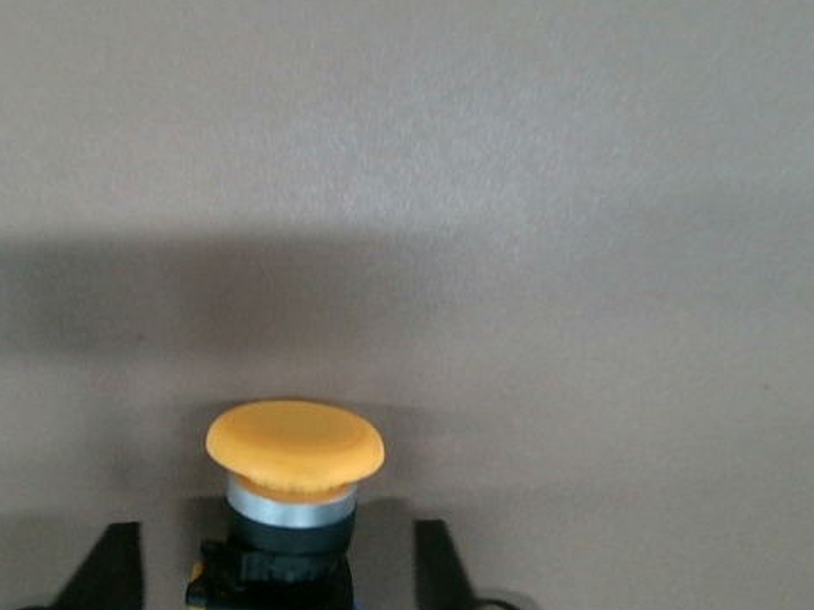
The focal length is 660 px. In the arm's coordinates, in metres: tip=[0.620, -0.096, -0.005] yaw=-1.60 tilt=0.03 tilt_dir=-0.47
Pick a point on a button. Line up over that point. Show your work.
Button: at (294, 442)
Spot straight below the gripper: (276, 547)
Offset right in the picture ≈ 0.005 m
Offset up in the picture ≈ 0.032 m
Picture right, in the arm's axes = (cos(yaw), sin(yaw)) = (cos(-1.60), sin(-1.60)) = (-0.029, -1.000)
Picture up, in the arm's axes = (-sin(yaw), cos(yaw)) = (1.000, -0.029)
Move = offset right × picture right + offset up × picture up = 0.005 × (-0.029, -1.000) + 0.032 × (1.000, -0.029) = (0.032, -0.006) m
New position = tip + move = (0.620, -0.096) + (0.032, -0.006) = (0.652, -0.102) m
Distance to move = √(0.032² + (-0.006)²) = 0.033 m
Lined up before moving (within 0.02 m)? 0.033 ≥ 0.02, so no
